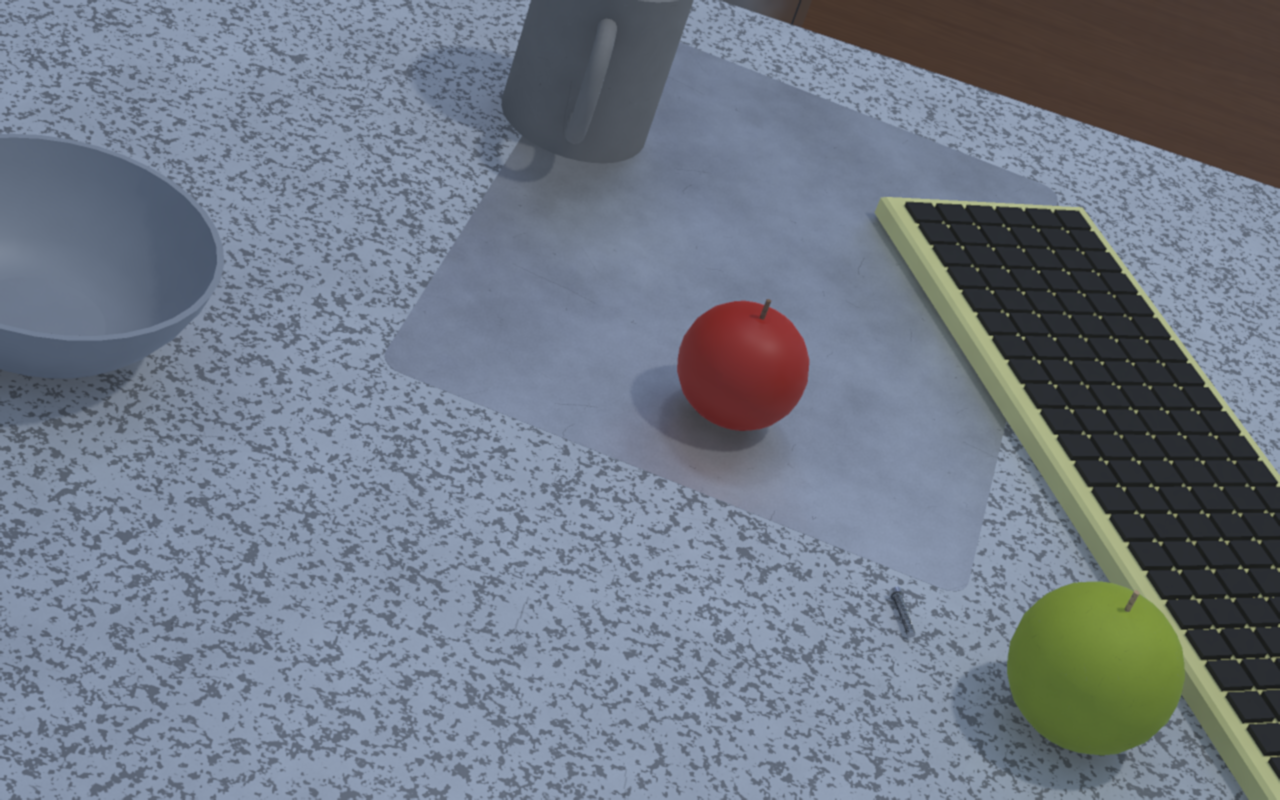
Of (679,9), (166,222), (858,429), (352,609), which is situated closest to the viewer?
(352,609)

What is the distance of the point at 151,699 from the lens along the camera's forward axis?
36.67 inches

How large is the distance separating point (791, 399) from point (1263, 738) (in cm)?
25.5

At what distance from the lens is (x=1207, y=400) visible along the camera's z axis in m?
1.273

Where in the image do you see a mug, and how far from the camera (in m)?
(592,74), 1.243 m

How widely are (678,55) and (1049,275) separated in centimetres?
25.8

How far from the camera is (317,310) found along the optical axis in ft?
3.763

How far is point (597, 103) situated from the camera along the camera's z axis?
1291 mm

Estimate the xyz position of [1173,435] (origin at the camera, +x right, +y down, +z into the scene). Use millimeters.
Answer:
(263, 18, 1238)

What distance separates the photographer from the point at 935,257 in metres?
1.312

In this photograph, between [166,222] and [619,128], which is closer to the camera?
[166,222]

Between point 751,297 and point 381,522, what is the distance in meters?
0.287

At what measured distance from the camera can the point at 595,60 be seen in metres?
1.243

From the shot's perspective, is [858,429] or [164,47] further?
[164,47]

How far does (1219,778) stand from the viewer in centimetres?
107.1

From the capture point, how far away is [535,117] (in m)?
1.306

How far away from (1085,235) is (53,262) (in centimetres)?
56.6

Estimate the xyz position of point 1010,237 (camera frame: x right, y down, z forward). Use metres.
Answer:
(0.198, -0.087, 1.344)
